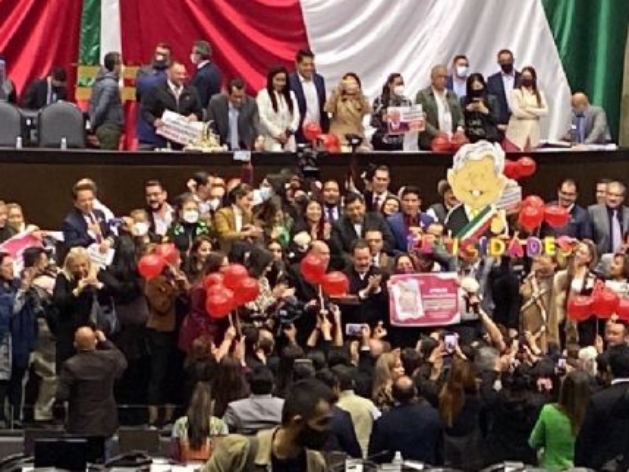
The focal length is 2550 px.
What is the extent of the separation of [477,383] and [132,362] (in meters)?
4.02

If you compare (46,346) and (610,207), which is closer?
(46,346)

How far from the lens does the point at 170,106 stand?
24532 millimetres

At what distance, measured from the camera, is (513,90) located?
2678 centimetres

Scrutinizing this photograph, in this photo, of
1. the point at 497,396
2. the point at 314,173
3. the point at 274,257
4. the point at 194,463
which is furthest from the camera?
the point at 314,173

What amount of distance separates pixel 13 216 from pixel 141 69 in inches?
226

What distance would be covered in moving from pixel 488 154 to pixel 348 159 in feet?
7.46

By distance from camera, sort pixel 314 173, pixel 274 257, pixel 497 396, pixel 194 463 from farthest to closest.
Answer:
pixel 314 173 → pixel 274 257 → pixel 497 396 → pixel 194 463

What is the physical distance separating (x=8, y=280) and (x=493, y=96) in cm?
872

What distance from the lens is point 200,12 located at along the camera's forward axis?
27.9 meters

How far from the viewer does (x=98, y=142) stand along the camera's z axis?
24.3 m

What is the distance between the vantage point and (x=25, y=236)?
64.5ft

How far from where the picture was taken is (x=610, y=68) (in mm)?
29037

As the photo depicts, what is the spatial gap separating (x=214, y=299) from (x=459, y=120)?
25.3 ft

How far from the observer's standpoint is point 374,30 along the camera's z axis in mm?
28267

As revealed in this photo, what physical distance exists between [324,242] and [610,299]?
94.1 inches

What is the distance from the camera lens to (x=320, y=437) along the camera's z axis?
33.6 feet

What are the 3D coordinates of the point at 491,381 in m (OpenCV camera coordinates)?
(1.16, 0.95, 16.61)

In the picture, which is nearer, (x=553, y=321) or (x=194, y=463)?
(x=194, y=463)

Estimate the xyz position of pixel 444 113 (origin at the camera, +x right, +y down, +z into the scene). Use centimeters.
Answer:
(131, -123, 2568)

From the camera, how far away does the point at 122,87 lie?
84.8 ft

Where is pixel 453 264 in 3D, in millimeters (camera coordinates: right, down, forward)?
(1169, 240, 21436)
